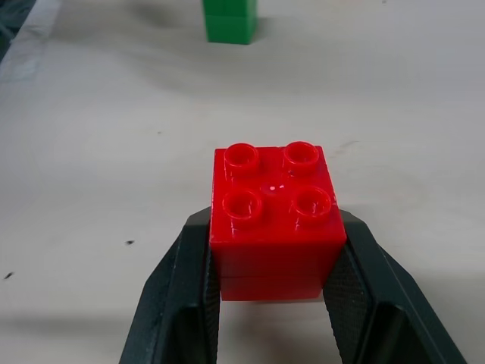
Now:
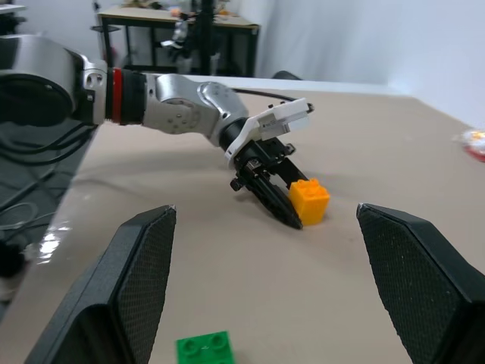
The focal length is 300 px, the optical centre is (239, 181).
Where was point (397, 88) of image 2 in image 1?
out of view
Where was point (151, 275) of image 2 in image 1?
on the gripper
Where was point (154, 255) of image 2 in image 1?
on the gripper
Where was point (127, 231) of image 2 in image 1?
on the gripper
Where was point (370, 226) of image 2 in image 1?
on the gripper
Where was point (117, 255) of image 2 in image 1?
on the gripper
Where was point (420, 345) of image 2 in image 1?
on the gripper
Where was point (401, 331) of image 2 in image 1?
on the gripper
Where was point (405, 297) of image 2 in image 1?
on the gripper
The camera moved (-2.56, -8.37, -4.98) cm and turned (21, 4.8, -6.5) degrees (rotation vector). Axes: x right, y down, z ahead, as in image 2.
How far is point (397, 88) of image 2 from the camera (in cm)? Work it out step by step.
Same point in image 1: out of view, so can't triangulate
Depth ~ 92.5 cm
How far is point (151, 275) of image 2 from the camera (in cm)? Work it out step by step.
Same point in image 1: it moves with the camera, so can't triangulate
Depth ~ 7.7 cm
